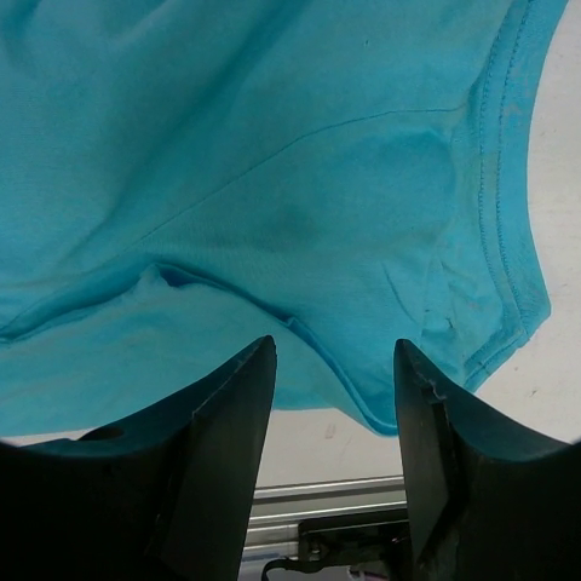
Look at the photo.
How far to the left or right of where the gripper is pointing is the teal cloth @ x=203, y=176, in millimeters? Left: 46 mm
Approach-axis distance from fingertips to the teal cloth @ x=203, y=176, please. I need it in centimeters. 5.4 cm
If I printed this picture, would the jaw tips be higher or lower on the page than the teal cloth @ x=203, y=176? Lower
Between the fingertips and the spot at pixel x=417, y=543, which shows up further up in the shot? The fingertips
